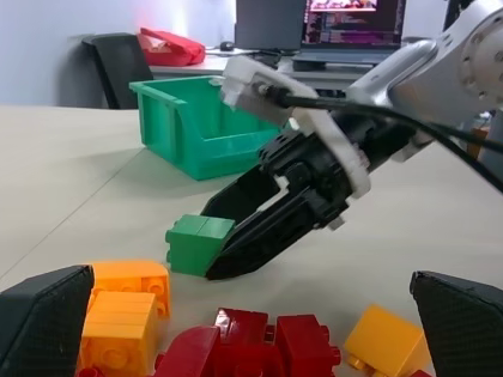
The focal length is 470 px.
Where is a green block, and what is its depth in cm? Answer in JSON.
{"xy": [198, 238], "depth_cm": 28.6}
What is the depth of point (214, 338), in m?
0.210
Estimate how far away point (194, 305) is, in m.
0.279
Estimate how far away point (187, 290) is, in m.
0.293
